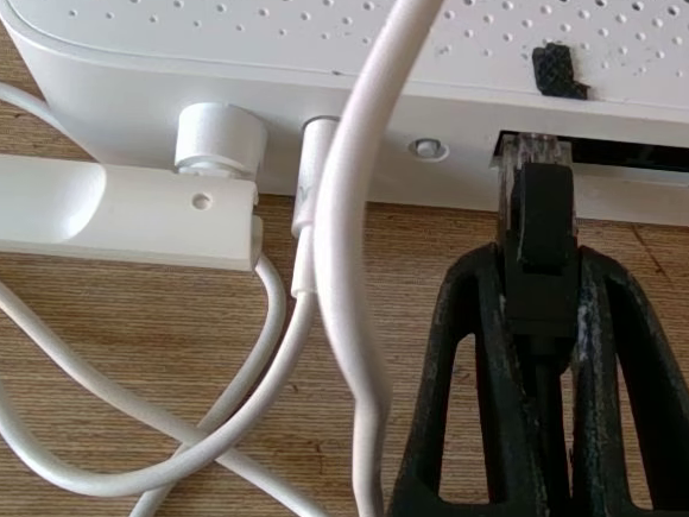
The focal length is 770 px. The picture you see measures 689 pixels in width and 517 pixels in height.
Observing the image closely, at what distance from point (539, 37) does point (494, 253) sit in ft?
0.134

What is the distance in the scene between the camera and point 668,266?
152 mm

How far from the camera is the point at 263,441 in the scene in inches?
5.48

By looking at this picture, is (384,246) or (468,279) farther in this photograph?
(384,246)

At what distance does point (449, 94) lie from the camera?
0.128m

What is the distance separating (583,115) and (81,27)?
3.27 inches

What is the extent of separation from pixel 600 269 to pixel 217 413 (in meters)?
0.071

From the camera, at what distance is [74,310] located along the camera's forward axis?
151mm

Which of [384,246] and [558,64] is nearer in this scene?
[558,64]

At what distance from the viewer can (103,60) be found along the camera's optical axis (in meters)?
0.133

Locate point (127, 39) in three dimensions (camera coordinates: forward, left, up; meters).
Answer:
(0.133, 0.034, 0.035)

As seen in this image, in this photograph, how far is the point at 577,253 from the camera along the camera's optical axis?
11.5cm

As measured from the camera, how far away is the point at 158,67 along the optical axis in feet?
0.434

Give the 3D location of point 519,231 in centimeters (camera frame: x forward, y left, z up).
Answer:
(11.7, -2.7, 0.4)

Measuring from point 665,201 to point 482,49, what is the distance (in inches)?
1.97

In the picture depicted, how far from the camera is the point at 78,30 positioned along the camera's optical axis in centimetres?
13.4

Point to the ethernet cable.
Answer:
[536, 224]
